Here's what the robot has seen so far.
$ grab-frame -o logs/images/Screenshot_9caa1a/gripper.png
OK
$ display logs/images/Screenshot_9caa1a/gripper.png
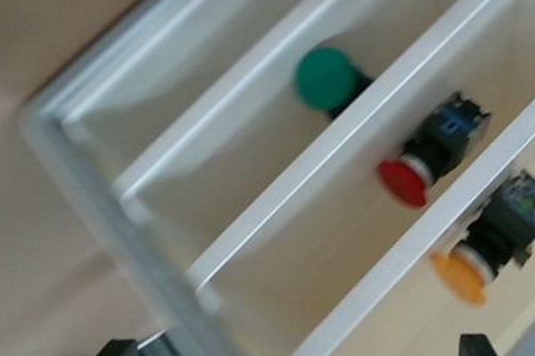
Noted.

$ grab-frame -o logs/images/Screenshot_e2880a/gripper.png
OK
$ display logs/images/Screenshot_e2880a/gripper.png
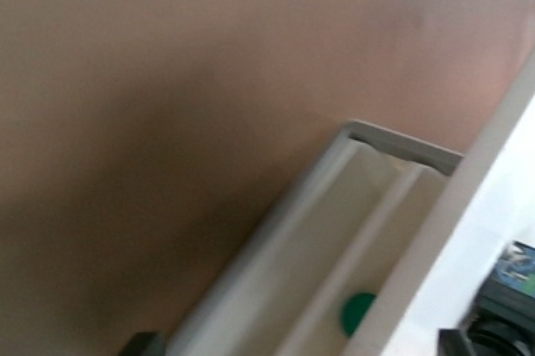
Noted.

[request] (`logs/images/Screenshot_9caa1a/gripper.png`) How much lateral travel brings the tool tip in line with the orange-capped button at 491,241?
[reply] It's 10.1 centimeters to the right.
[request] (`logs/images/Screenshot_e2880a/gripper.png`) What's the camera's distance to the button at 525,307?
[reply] Its depth is about 24.2 centimeters.
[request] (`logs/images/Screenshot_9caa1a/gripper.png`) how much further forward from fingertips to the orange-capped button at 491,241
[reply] 15.2 centimeters forward.
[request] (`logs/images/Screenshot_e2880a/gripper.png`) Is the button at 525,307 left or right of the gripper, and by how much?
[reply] Probably 9.5 centimeters to the right.
